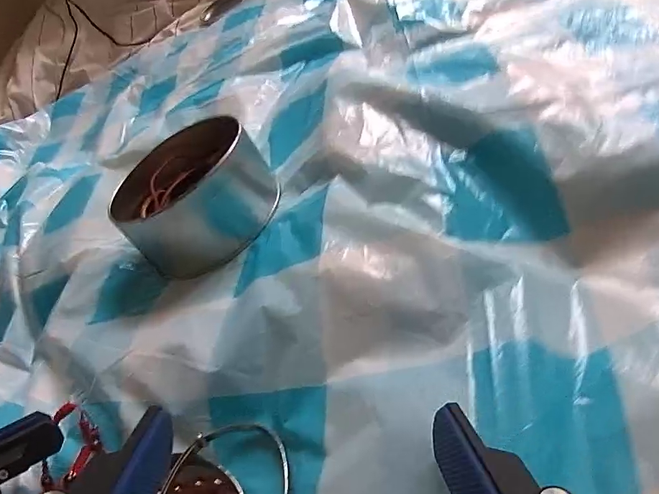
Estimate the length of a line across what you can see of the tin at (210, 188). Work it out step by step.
Physical size ≈ 9.0 cm
Edges: (140, 252), (256, 147)
Apparent size = √((256 - 140)² + (252 - 147)²) = 156 px
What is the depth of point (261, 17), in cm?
46.8
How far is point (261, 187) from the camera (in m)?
0.248
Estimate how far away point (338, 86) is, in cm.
25.8
